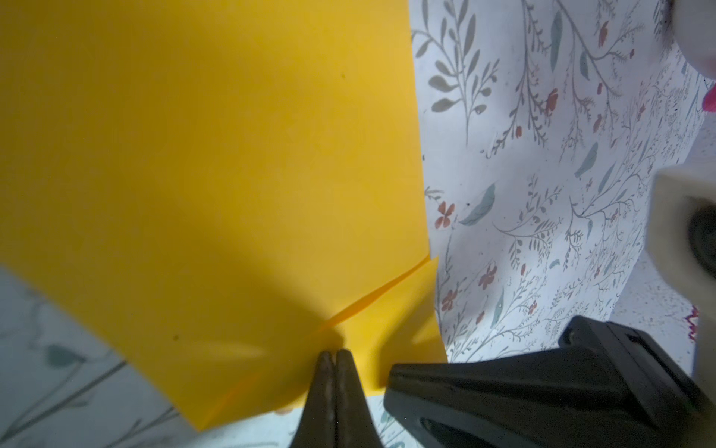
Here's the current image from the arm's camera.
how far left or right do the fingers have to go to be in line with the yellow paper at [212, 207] 1.1in to the left
